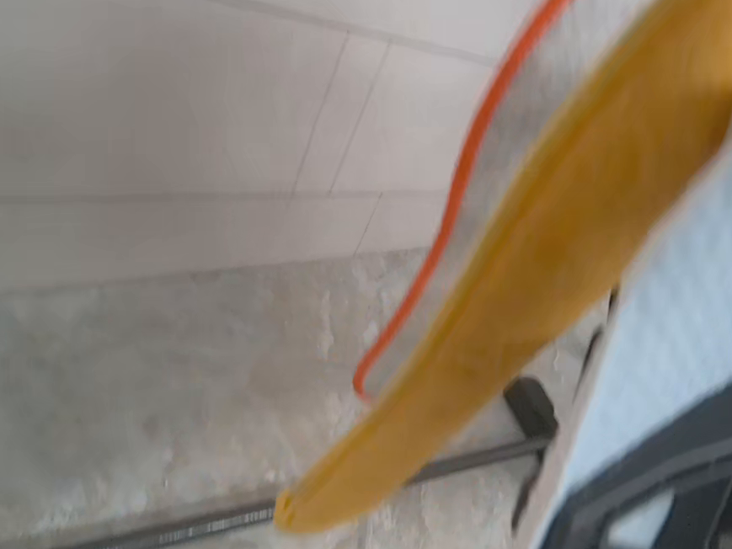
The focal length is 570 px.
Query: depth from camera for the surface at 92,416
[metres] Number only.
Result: 0.341
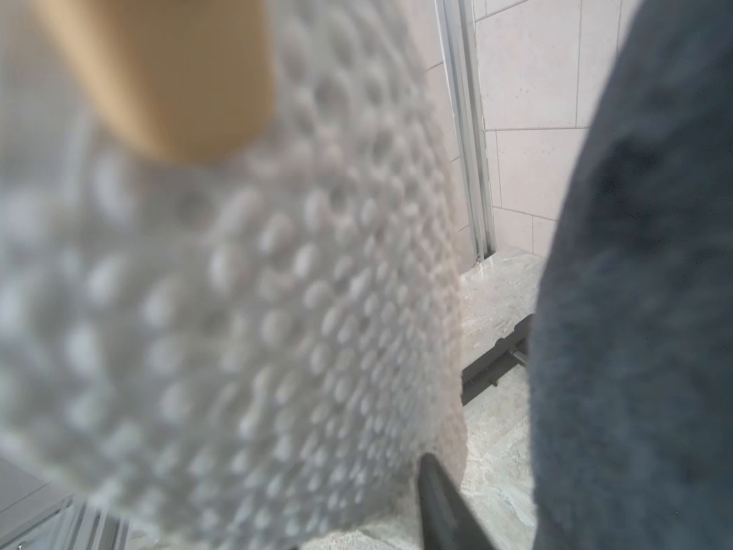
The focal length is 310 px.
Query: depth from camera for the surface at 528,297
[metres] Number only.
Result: 0.468
